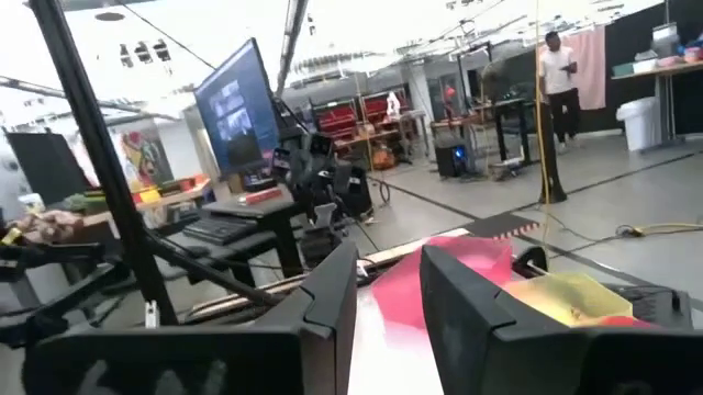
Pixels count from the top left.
The camera is separated from the spot at pixel 63,41 by 0.54 m.
The range from the camera to the pink bowl seen at 391,318 is 0.64 m.
Of the spot at pixel 438,113 and the spot at pixel 520,102, the one sitting further away is the spot at pixel 438,113.
Of the spot at pixel 177,255 and the spot at pixel 612,127, the lower depth value goes to the spot at pixel 177,255.
Measured from the camera, the spot at pixel 471,72 is 5.06 m away.
